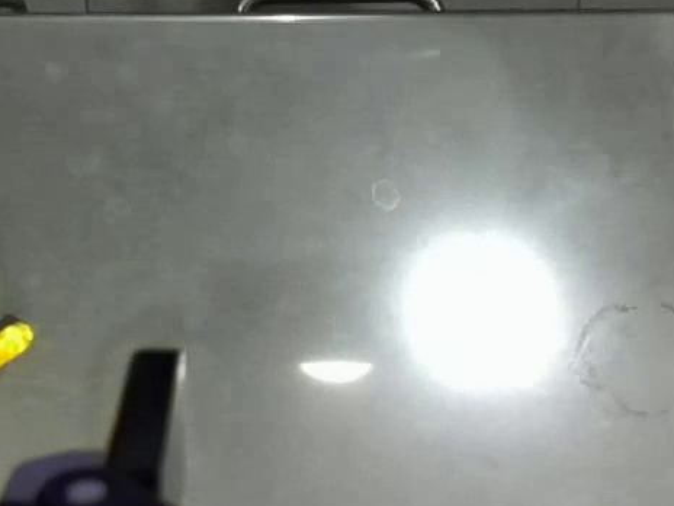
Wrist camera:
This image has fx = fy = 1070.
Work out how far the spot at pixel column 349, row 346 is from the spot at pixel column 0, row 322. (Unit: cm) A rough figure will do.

15 cm.

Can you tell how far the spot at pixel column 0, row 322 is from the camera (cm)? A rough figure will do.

45 cm.

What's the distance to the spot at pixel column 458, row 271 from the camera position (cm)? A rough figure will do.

45 cm.

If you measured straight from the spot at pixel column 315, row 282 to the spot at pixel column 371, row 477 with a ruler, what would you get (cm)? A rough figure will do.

9 cm.

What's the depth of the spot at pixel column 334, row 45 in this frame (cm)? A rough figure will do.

43 cm.

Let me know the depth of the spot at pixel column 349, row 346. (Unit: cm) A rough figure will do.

46 cm.

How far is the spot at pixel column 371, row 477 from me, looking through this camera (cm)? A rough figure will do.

47 cm.

